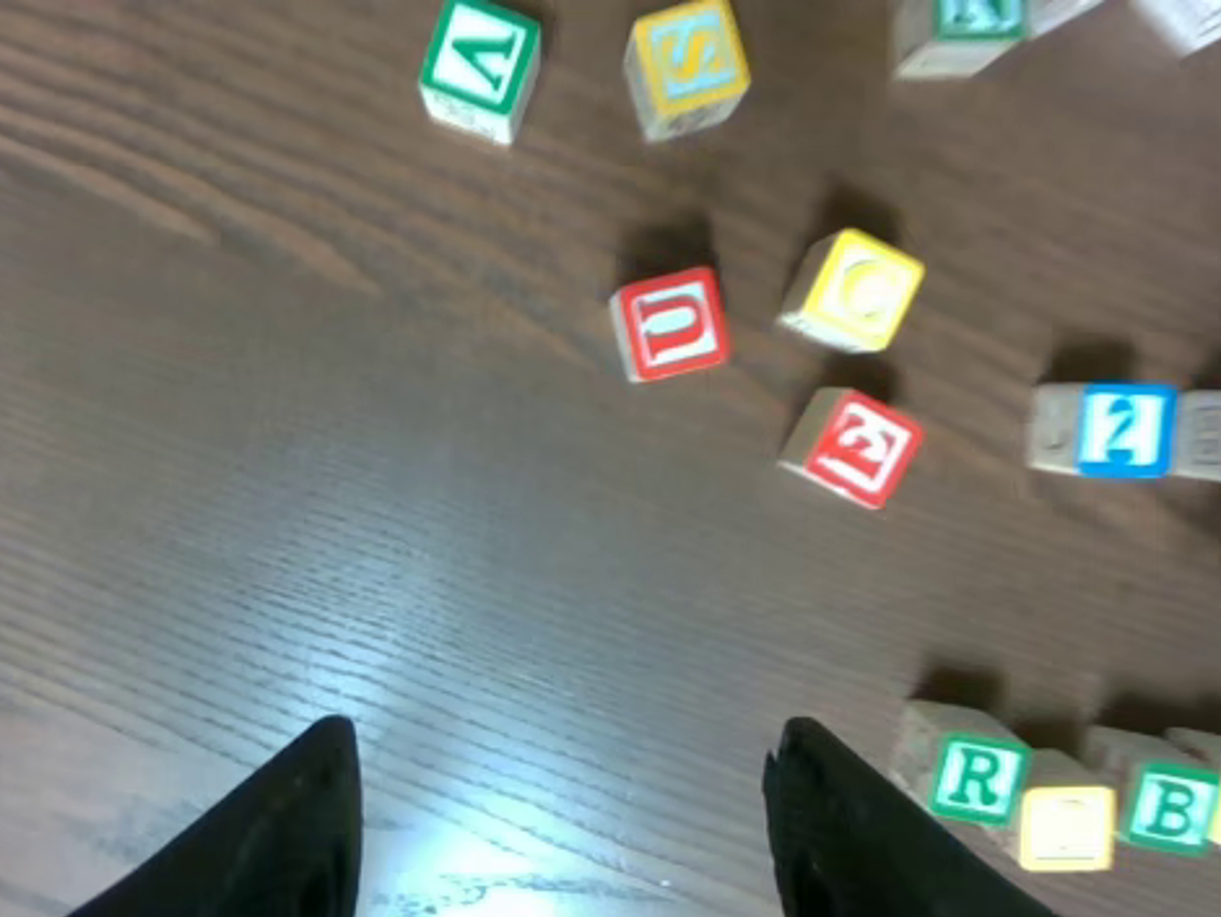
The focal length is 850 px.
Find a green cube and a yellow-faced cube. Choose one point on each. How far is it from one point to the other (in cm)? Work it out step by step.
Green cube: at (492, 66), depth ≈ 25.5 cm
Yellow-faced cube: at (855, 284), depth ≈ 26.4 cm
Difference in the image plane ≈ 13.0 cm
Depth difference = 26.4 - 25.5 = 0.9 cm
Total distance = √(difference in the image plane² + depth difference²) = √(13.0² + 0.9²) = 13.0 cm
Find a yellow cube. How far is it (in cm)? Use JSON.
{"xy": [684, 63], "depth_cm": 25.7}
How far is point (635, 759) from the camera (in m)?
0.310
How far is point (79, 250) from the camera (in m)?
0.288
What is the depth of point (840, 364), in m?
0.297
